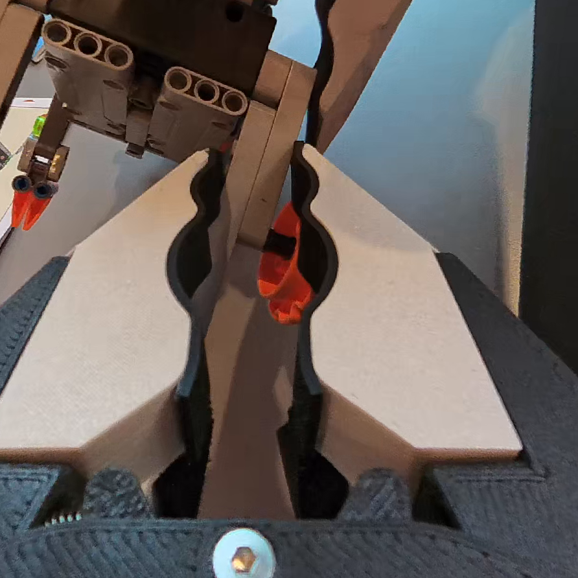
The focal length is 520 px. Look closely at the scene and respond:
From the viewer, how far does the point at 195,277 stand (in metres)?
0.11

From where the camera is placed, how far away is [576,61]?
7.08 inches

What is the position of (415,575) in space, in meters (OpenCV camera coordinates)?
(0.012, 0.026, 0.055)

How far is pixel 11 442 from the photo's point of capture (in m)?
0.07

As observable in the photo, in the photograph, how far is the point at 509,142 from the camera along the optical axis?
0.20 metres

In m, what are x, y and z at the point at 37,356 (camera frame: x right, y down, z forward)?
(-0.037, 0.009, 0.077)

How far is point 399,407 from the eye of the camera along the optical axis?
7.3cm

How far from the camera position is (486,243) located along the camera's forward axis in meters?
0.19

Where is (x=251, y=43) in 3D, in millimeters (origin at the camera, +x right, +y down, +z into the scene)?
(-10, -68, 134)

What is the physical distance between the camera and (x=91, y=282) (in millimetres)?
88

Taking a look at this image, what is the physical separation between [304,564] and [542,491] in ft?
0.10

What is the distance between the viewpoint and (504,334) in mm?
83

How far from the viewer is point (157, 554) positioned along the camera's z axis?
5.6 centimetres
